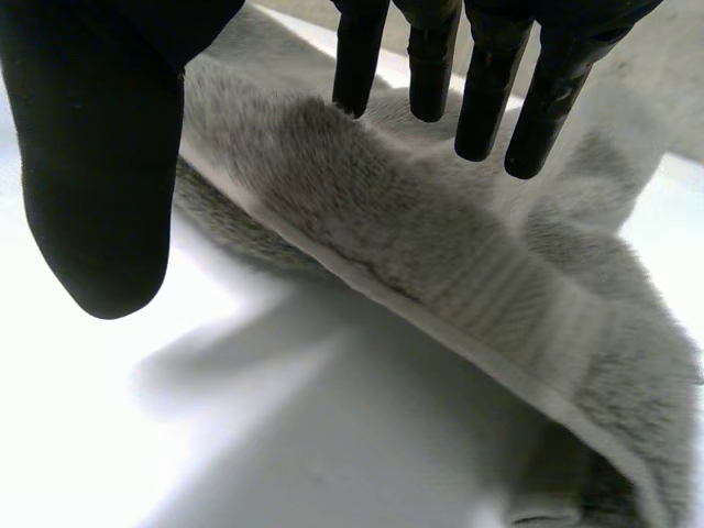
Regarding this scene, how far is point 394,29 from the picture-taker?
70.8 cm

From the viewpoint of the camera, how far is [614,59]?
560 millimetres

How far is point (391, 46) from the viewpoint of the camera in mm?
720

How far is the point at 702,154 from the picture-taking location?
0.54 meters

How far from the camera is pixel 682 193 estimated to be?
48.5cm

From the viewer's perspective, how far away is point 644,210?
1.481 ft

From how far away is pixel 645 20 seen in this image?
52.8 centimetres

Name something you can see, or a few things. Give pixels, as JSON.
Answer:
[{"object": "towel", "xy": [439, 241]}]
